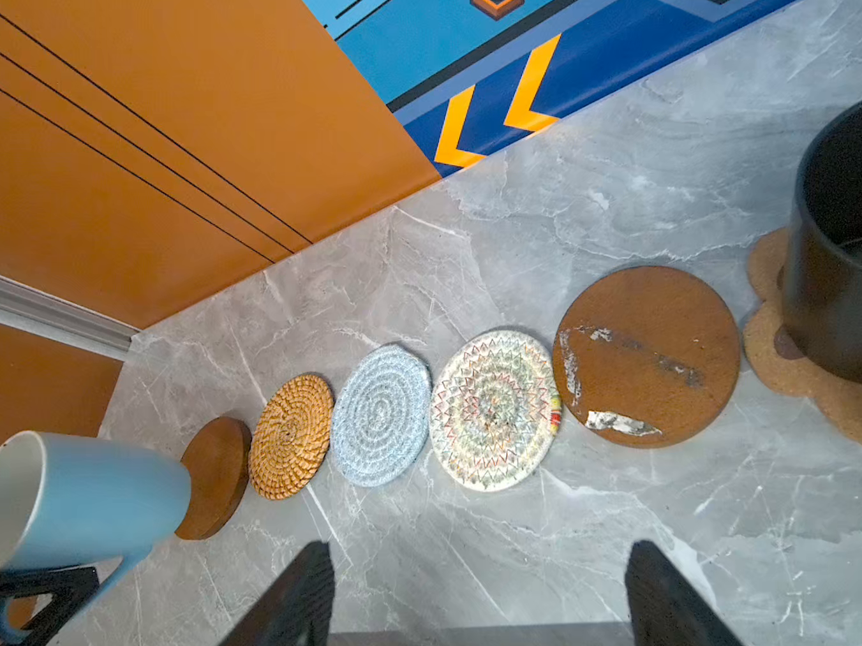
Query: How far are the gripper fingertips from the paw-print coaster at (817, 391)?
Result: 20.8 cm
Query: Could you estimate how far the small wooden disc at (215, 477) is from the camera?
Result: 41.7 cm
Query: How far should I advance the hand so its fingertips are level with the scuffed wooden disc at (647, 354)?
Result: 15.9 cm
Query: Say whether the scuffed wooden disc at (647, 354) is left of the gripper.
Result: No
